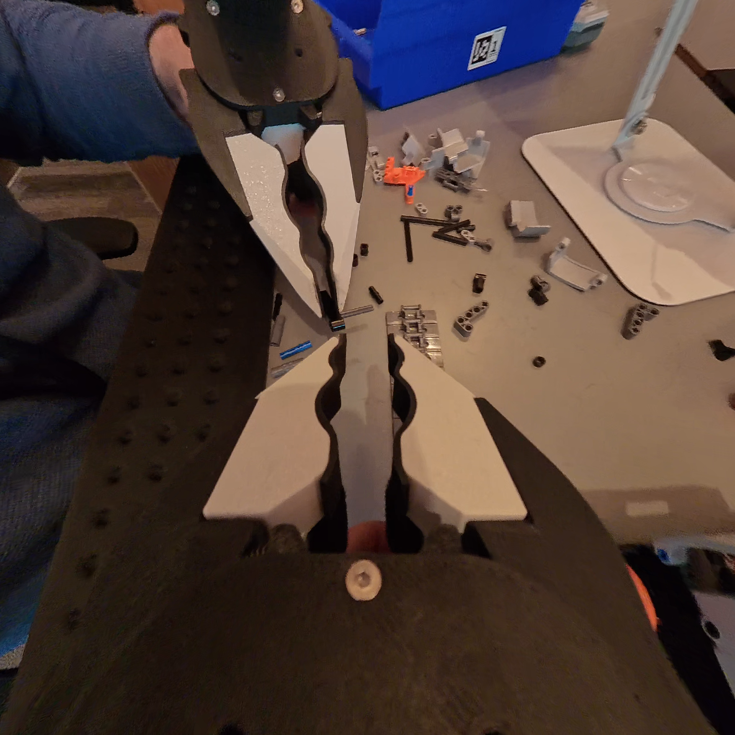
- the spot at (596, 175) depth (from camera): 30 cm
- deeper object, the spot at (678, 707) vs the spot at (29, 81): The spot at (29, 81)
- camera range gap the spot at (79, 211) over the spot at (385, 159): 112 cm
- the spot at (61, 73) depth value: 23 cm
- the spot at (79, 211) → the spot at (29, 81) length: 171 cm
